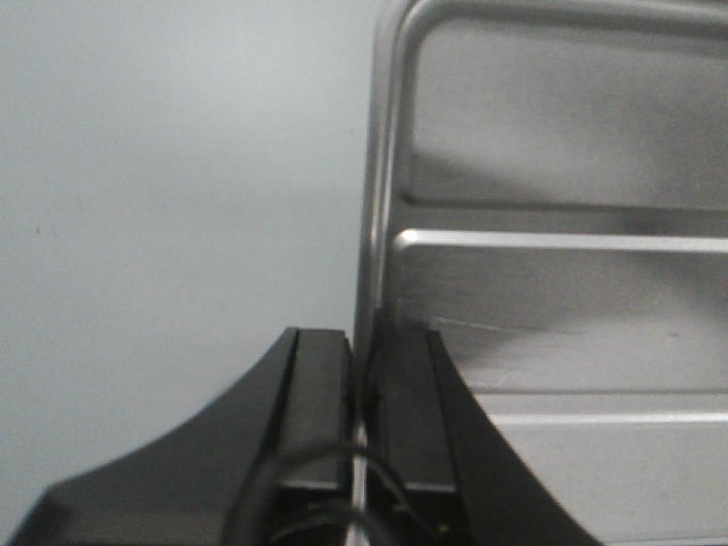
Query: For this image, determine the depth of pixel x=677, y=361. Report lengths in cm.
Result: I'd say 14.4 centimetres.
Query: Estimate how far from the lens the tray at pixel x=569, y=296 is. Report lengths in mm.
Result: 136 millimetres or so.
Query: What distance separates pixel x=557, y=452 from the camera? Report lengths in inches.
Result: It's 5.8 inches away.
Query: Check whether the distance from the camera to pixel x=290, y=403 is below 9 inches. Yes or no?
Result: yes
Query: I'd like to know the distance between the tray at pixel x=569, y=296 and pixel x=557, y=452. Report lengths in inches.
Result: Straight line: 1.7 inches.
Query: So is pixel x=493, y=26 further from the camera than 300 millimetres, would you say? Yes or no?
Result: no
